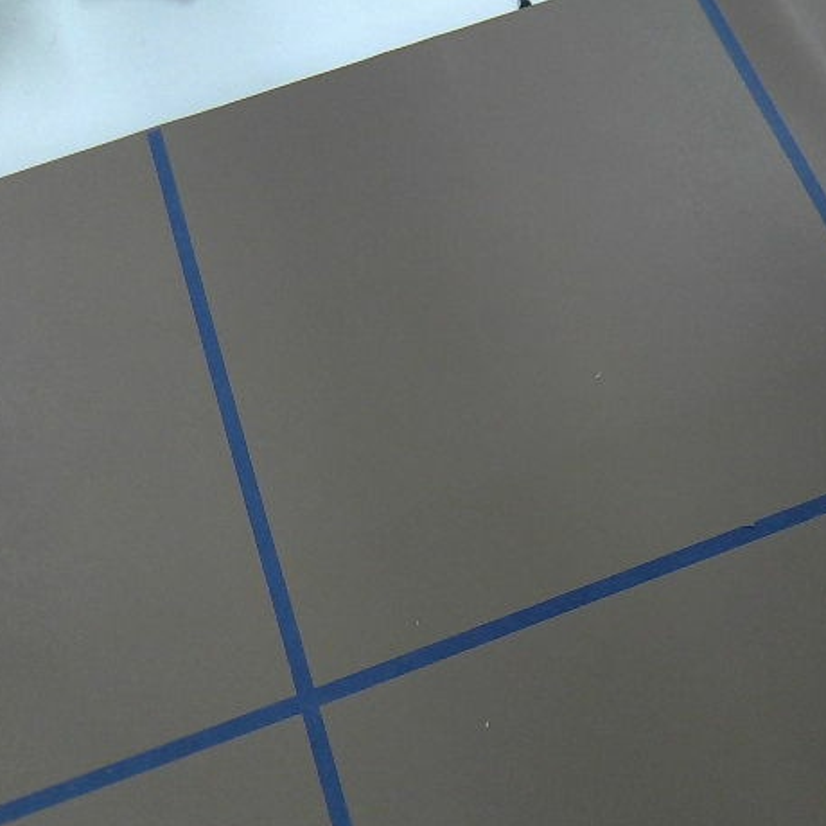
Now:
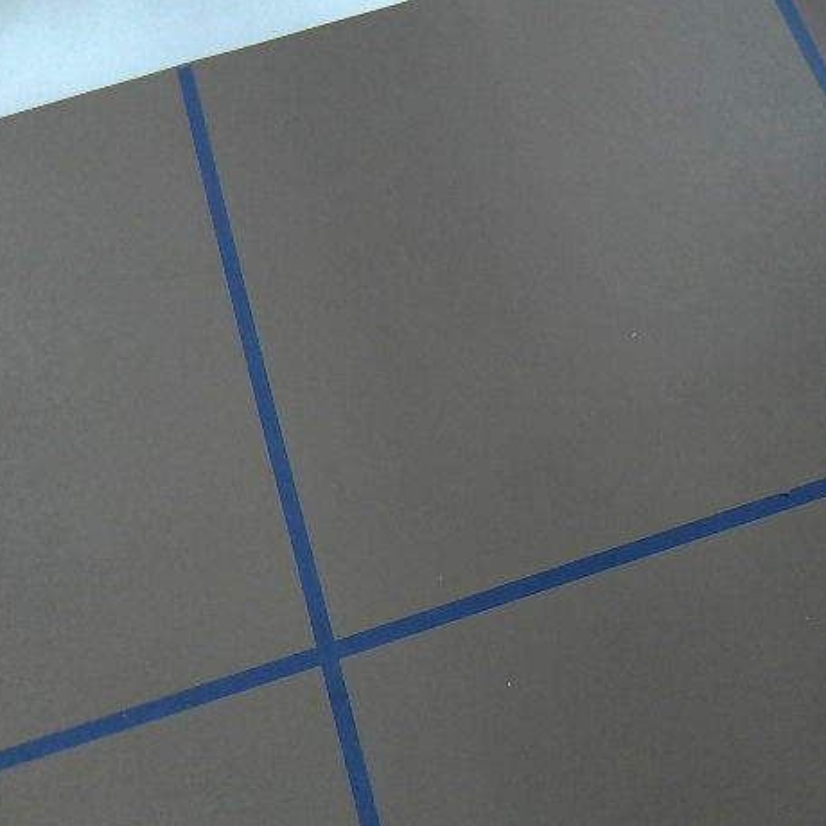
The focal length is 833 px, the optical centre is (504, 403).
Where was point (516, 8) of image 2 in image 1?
[475, 61]
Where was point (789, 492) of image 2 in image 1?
[754, 524]
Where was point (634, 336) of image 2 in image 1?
[599, 376]
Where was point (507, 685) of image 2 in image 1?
[485, 725]
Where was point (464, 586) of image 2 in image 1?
[440, 628]
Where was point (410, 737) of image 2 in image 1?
[391, 780]
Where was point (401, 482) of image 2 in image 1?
[375, 528]
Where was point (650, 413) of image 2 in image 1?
[617, 451]
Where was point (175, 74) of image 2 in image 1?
[144, 137]
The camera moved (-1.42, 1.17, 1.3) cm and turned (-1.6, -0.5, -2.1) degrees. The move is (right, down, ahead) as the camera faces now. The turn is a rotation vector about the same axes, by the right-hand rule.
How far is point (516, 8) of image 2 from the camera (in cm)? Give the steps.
Same point in image 1: (475, 61)
Lens distortion: small
Corrected for the turn = (475, 61) rotated by (1.6, 0.5, 2.1) degrees = (495, 33)
Shift in y = 33 - 8 = 25 px
Pixels from centre = 33 - 403 = -370 px
Depth = (focal length * move down - pixels from centre * move ahead) / shift = (833 * 1.17 - (-370) * 1.3) / 25 = (974.61 - (-481)) / 25 = 1455.61 / 25 = 58.2 cm
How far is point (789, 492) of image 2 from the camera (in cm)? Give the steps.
Same point in image 1: (754, 524)
Lens distortion: small
Corrected for the turn = (754, 524) rotated by (1.6, 0.5, 2.1) degrees = (757, 510)
Shift in x = 757 - 789 = -32 px
Pixels from centre = 757 - 504 = 253 px
Depth = (focal length * move right - pixels from centre * move ahead) / shift = (833 * (-1.42) - 253 * 1.3) / (-32) = (-1182.86 - 328.9) / (-32) = -1511.76 / (-32) = 47.2 cm
